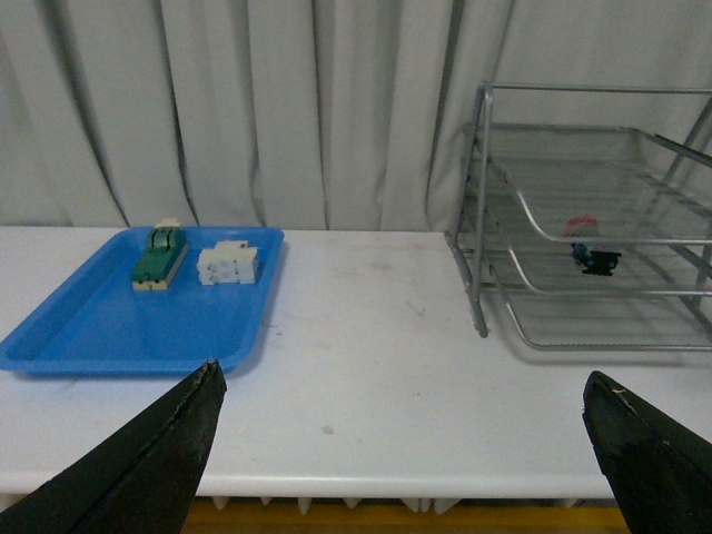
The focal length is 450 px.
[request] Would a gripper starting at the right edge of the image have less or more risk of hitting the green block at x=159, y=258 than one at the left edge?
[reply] Less
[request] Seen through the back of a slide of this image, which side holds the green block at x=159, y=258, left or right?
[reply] Right
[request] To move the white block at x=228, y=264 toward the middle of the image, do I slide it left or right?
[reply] Right
